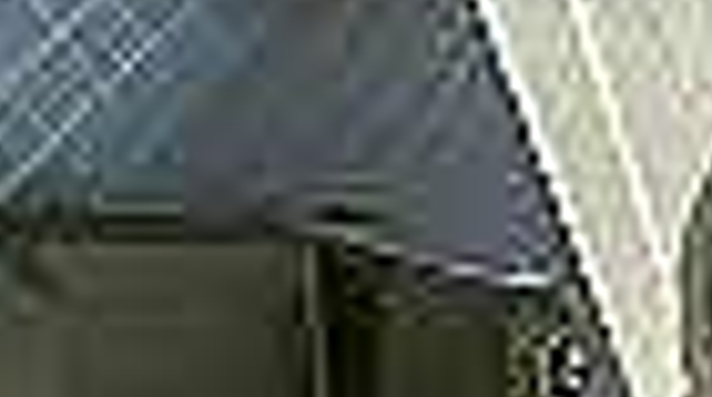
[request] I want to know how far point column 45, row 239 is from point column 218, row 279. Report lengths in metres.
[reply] 0.095 meters
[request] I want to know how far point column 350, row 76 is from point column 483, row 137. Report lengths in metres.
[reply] 0.201 meters
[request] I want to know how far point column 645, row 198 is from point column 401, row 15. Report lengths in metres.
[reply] 0.365 meters
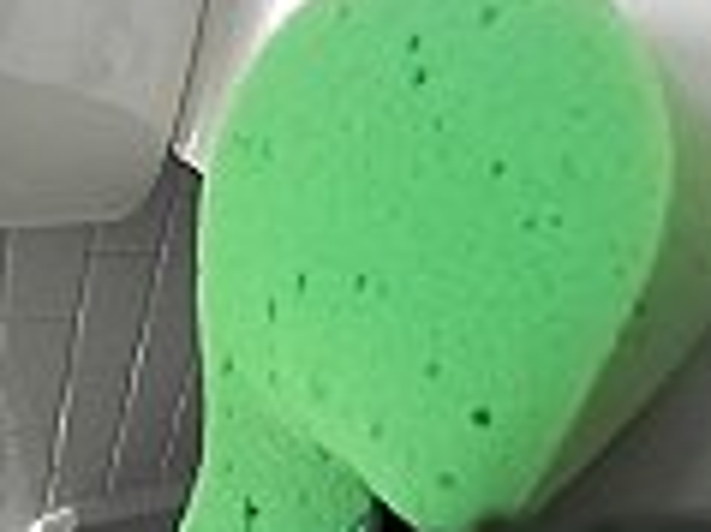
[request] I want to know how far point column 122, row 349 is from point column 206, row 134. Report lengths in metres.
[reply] 0.428 meters
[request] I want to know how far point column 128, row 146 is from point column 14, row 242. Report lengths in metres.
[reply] 0.272 meters
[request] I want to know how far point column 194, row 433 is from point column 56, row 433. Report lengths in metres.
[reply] 0.217 meters
